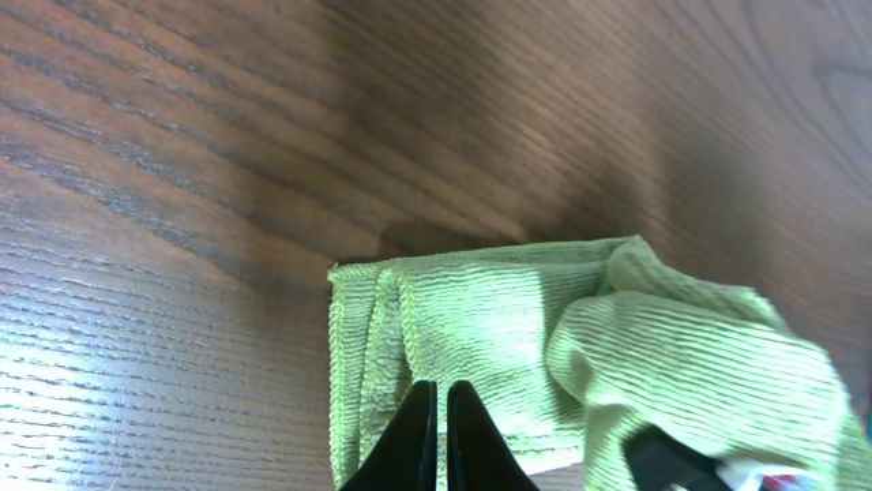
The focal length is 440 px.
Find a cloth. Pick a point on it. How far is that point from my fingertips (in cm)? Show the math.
Where the fingertips would meet: at (434, 403), depth ≈ 9.5 cm
Cloth: at (604, 347), depth ≈ 14.3 cm
Forward = object depth − fingertip depth = 14.3 − 9.5 = 4.8 cm
Right of the fingertips ≈ 5.4 cm
Down from the fingertips ≈ -0.1 cm
Total distance = √(forward² + right² + down²) = √(4.8² + 5.4² + (-0.1)²) = 7.2 cm
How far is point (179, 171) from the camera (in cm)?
13.9
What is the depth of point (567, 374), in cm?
16.0
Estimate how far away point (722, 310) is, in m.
0.134
